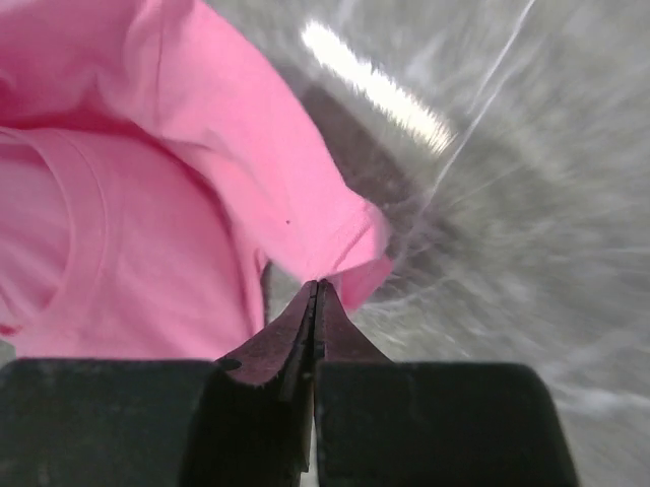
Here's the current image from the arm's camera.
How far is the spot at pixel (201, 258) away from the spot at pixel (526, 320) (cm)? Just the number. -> 21.5
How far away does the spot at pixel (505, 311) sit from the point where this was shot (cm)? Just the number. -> 24.2
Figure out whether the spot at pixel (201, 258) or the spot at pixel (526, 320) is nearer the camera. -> spot at pixel (526, 320)
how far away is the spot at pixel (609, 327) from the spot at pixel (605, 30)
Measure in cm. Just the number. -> 15.9
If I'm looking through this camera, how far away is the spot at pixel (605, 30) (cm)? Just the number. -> 20.4
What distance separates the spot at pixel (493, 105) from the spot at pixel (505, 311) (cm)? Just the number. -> 12.3
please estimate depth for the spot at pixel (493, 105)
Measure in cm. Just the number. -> 22.8
